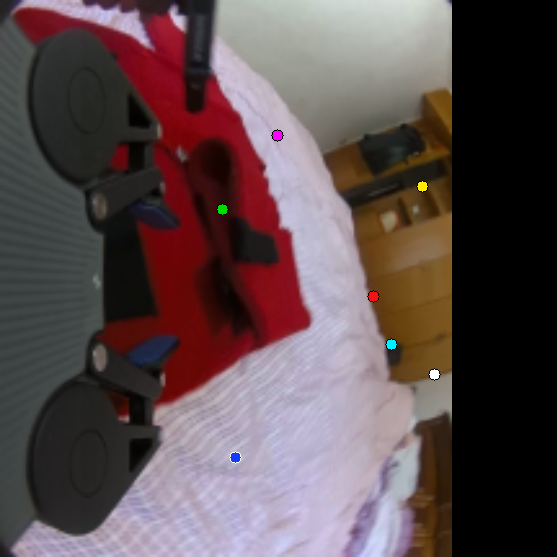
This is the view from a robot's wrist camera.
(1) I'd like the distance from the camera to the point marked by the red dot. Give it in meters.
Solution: 2.38 m
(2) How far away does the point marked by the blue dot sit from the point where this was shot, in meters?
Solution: 0.19 m
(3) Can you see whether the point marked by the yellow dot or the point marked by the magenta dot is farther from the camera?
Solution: The point marked by the yellow dot
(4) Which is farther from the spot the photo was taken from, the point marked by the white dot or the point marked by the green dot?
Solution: The point marked by the white dot
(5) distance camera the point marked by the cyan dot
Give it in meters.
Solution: 2.24 m
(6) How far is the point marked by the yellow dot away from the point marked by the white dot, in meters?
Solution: 2.23 m
